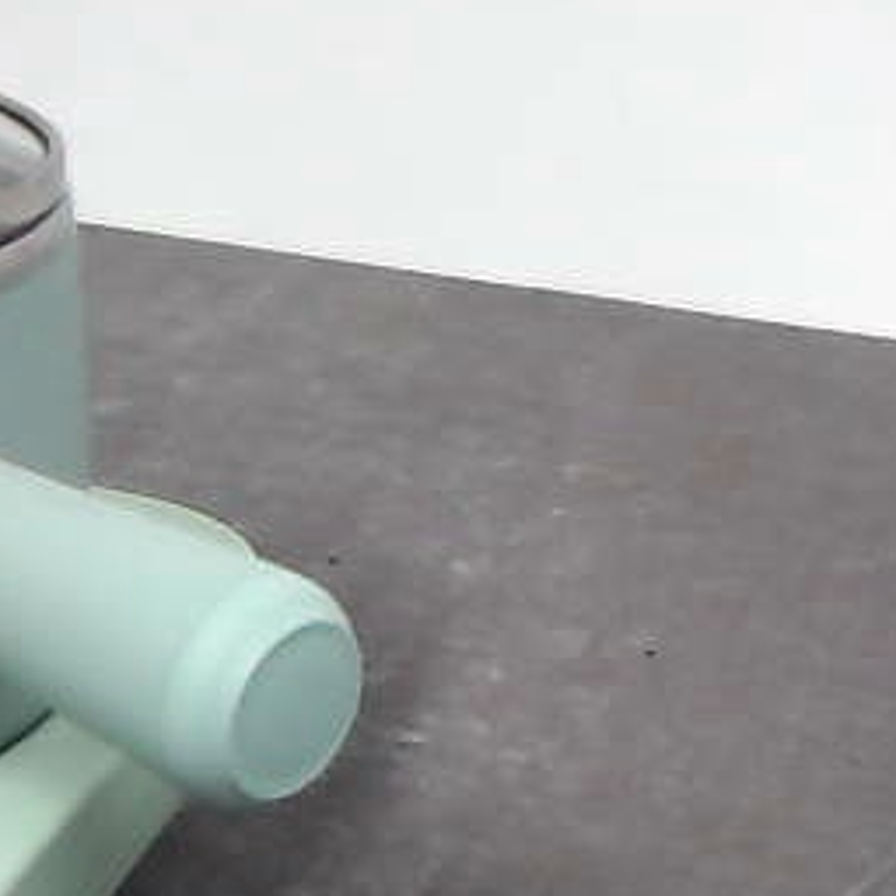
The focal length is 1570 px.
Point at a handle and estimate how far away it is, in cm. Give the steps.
Location: (197, 652)
Edge pixels: (29, 689), (139, 506)
Span in the image = √((139 − 29)² + (689 − 506)²) = 214 px
Physical span ≈ 2.8 cm
Depth = focal length × physical span / span in the image = 1570 × 2.8 / 214 = 20.5 cm
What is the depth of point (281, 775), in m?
0.205
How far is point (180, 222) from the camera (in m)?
0.750
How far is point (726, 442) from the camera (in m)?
0.588
